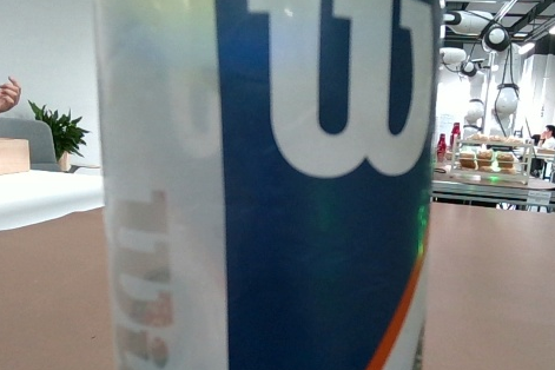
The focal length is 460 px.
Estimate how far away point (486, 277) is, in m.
0.582
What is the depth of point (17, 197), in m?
0.943
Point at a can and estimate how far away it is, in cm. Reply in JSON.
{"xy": [266, 58], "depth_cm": 6.9}
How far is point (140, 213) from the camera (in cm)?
7.8
